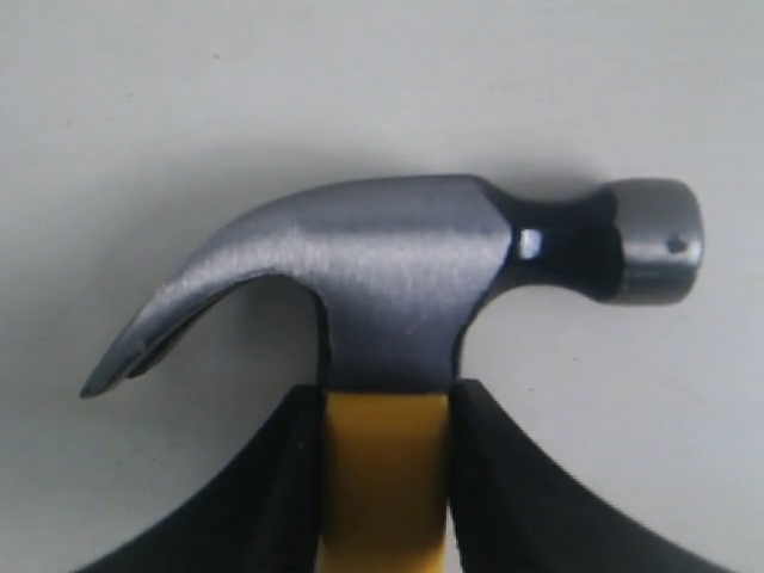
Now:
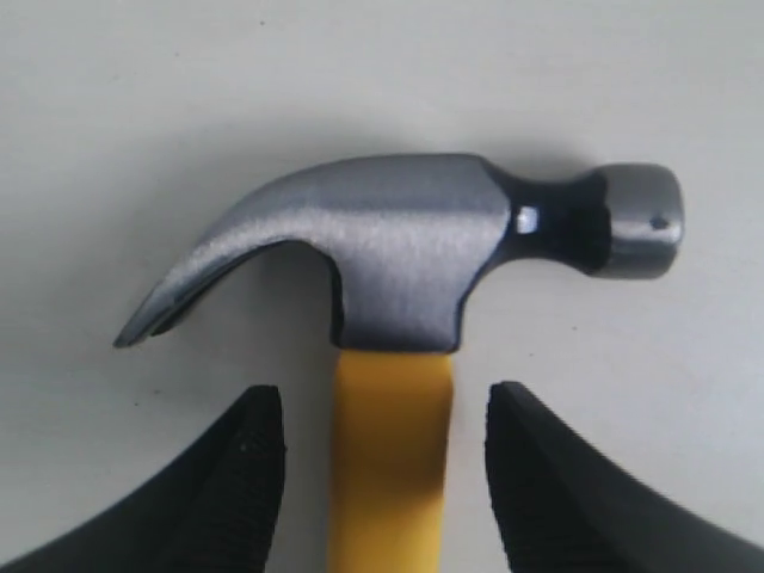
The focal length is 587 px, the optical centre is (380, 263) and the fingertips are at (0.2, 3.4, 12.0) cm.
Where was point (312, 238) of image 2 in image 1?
[294, 271]
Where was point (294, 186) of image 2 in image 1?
[273, 216]
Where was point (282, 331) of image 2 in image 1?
[266, 373]
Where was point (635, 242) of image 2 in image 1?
[651, 266]
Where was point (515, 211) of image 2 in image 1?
[516, 236]
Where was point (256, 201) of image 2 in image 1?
[232, 233]
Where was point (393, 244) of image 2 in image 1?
[382, 275]
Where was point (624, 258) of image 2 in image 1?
[639, 283]
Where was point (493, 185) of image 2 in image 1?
[492, 208]
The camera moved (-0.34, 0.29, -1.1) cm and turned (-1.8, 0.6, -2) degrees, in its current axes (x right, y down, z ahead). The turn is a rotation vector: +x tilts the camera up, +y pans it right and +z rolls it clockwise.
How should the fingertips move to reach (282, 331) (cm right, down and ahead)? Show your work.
In image 1: (266, 373)
Lens distortion: small
Without the rotation = (266, 373) rotated by (1.8, -0.6, 2) degrees = (257, 350)
Parallax in x = 257 - 282 = -25 px
Pixels from centre = 257 - 380 = -123 px
Depth = (focal length · move right - pixels from centre · move ahead) / parallax = (587 · (-0.34) - (-123) · (-1.1)) / (-25) = (-199.58 - 135.3) / (-25) = -334.88 / (-25) = 13.4 cm
Right of the camera = (x - centre x) · depth / focal length = (282 - 380) · 13.4 / 587 = -2.2 cm
Down from the camera = (y - centre y) · depth / focal length = (331 - 263) · 13.4 / 587 = 1.6 cm
Offset = (right, down, depth) - fingertips = (-2.2, 1.6, 13.4) - (0.2, 3.4, 12.0) = (-2.4, -1.8, 1.4) cm
Would closing now pinch that exact spot? no
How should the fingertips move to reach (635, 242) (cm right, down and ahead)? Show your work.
In image 1: (651, 266)
Lens distortion: small
Without the rotation = (651, 266) rotated by (1.8, -0.6, 2) degrees = (644, 257)
Parallax in y = 257 - 242 = 15 px
Pixels from centre = 257 - 263 = -6 px
Depth = (focal length · move down - pixels from centre · move ahead) / parallax = (587 · 0.29 - (-6) · (-1.1)) / 15 = (170.23 - 6.6) / 15 = 163.63 / 15 = 10.9 cm
Right of the camera = (x - centre x) · depth / focal length = (635 - 380) · 10.9 / 587 = 4.7 cm
Down from the camera = (y - centre y) · depth / focal length = (242 - 263) · 10.9 / 587 = -0.4 cm
Offset = (right, down, depth) - fingertips = (4.7, -0.4, 10.9) - (0.2, 3.4, 12.0) = (4.5, -3.8, -1.1) cm
Would closing now pinch that exact spot? no
